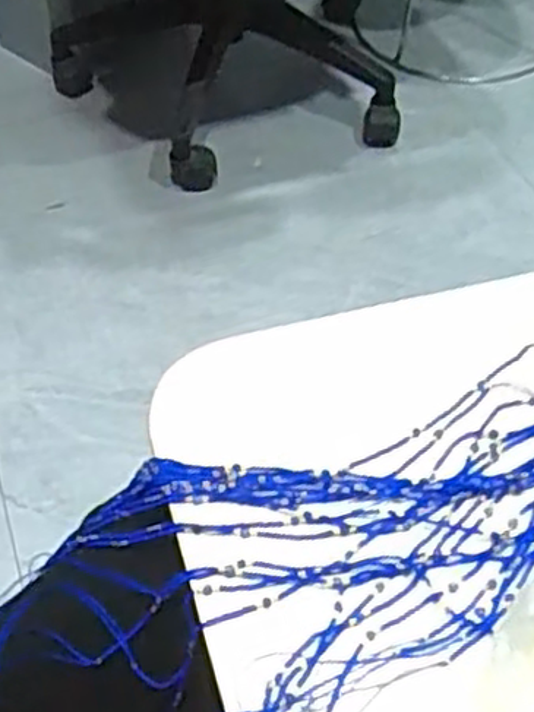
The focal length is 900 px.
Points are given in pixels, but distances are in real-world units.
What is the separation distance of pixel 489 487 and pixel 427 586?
2.29 inches

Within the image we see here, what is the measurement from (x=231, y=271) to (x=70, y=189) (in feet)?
0.901

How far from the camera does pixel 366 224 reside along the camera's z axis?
1241mm

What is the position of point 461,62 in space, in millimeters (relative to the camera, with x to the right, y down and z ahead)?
(303, -466, 1452)

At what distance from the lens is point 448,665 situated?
1.210 ft

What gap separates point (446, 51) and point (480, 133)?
0.653ft

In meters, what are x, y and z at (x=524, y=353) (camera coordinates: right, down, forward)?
(0.127, -0.002, 0.468)

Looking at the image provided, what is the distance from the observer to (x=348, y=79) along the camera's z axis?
1384 millimetres

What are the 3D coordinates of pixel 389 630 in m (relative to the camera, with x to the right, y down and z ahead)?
(0.048, 0.111, 0.376)

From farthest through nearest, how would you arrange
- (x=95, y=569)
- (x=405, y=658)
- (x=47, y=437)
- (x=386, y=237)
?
1. (x=386, y=237)
2. (x=47, y=437)
3. (x=95, y=569)
4. (x=405, y=658)

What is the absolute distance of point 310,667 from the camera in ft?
1.196

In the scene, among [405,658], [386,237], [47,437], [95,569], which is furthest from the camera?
[386,237]

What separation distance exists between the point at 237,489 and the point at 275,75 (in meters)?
1.068

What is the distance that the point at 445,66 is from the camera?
1.448 meters

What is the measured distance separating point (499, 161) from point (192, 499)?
103.7 cm

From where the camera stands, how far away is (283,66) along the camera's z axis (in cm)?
136.0

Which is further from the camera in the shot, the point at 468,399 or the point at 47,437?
the point at 47,437

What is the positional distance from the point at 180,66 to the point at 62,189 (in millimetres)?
256

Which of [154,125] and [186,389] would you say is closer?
[186,389]

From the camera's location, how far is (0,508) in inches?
37.40

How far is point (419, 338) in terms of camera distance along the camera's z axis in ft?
1.543

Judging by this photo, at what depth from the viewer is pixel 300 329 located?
0.471m

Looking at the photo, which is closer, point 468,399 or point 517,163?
point 468,399
